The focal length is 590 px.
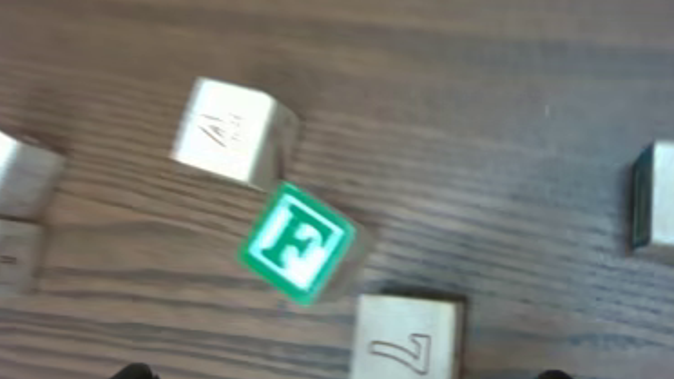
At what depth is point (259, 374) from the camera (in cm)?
21.5

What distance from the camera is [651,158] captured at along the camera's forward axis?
16.5 cm

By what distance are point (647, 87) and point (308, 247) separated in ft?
0.414

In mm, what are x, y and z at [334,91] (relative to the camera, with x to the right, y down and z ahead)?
(-1, -38, 227)

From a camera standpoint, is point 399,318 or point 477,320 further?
point 477,320

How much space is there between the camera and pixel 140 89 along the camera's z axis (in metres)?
0.253

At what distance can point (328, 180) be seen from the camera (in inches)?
8.71

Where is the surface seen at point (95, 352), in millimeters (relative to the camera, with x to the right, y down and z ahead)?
(-96, 65, 236)

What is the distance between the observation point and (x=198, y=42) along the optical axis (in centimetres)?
24.9

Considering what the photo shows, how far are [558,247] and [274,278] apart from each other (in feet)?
0.310

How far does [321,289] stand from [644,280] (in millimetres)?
103

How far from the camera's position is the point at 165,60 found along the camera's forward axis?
0.252m

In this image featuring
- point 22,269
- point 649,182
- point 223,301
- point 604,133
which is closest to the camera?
point 649,182

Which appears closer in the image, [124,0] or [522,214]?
[522,214]

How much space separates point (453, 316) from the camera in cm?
17.1

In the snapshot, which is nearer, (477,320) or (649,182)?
(649,182)

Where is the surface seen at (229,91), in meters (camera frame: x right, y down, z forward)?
(-0.037, -0.034, 0.205)

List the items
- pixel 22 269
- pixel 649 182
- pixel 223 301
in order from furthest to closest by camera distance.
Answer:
1. pixel 22 269
2. pixel 223 301
3. pixel 649 182

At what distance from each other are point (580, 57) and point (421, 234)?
0.084 meters

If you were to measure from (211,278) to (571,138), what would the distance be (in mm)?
142

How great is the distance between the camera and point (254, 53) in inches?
9.47

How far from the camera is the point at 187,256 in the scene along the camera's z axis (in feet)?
0.762

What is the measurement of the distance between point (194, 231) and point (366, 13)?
0.109m
